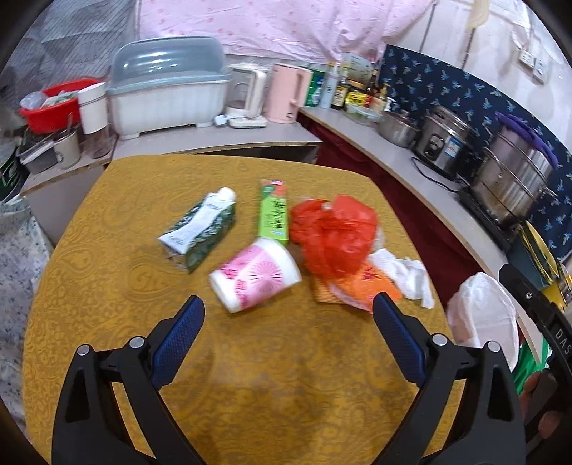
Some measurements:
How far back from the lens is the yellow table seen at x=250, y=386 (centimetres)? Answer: about 18.8 centimetres
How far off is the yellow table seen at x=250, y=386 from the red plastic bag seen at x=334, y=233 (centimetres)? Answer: about 19.6 centimetres
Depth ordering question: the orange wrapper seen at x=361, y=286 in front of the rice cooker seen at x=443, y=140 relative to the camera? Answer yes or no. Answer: yes
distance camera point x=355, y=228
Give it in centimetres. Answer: about 23.7 centimetres
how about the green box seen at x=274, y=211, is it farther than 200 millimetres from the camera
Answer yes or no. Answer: yes
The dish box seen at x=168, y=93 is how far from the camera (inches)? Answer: about 18.3 inches
